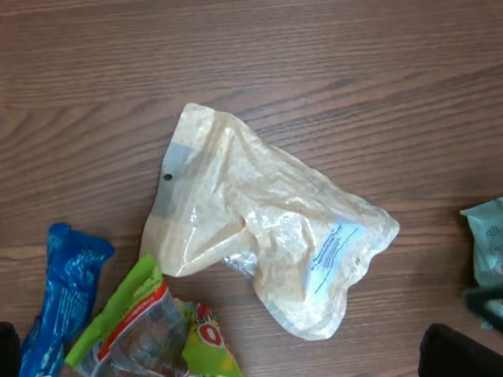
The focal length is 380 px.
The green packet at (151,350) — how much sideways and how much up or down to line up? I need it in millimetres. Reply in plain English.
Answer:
49 mm to the left and 155 mm down to line up with the green packet at (151,350).
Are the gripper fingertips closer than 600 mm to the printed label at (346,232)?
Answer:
Yes
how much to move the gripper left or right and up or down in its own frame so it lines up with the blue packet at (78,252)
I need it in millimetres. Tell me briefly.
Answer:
You'd move 114 mm to the left and 100 mm down.
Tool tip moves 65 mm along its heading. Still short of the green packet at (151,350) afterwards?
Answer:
Yes
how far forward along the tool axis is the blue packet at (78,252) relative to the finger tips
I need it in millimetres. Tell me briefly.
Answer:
Still 201 mm.
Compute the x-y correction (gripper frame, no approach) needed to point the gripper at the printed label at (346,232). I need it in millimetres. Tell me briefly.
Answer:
Move 112 mm to the right and 85 mm down.
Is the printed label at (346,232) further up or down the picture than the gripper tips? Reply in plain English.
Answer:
The printed label at (346,232) is further up in the picture.
